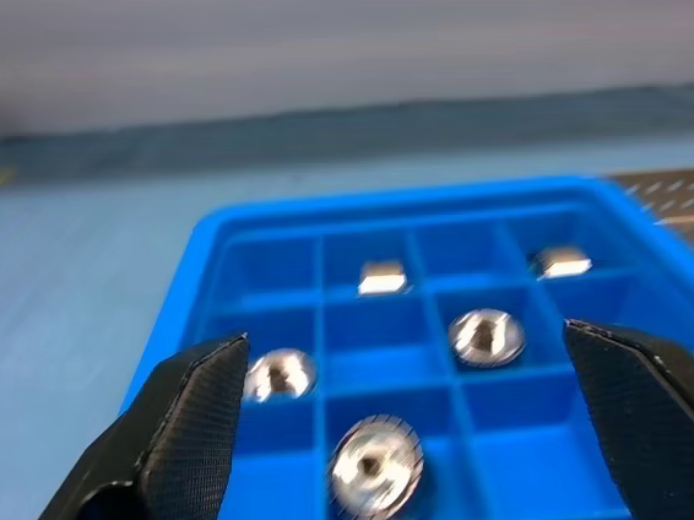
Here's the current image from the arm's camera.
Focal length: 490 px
the spot at (x=498, y=265) compared to the spot at (x=320, y=464), nearer: The spot at (x=320, y=464).
farthest of the roller @ (x=377, y=472) and the spot at (x=114, y=242): The spot at (x=114, y=242).
d_depth(the spot at (x=83, y=167), the spot at (x=493, y=310)): 25.5 centimeters.
the spot at (x=216, y=233) depth value: 25.6 centimeters.
the spot at (x=495, y=244) camera depth: 26.5 centimeters.
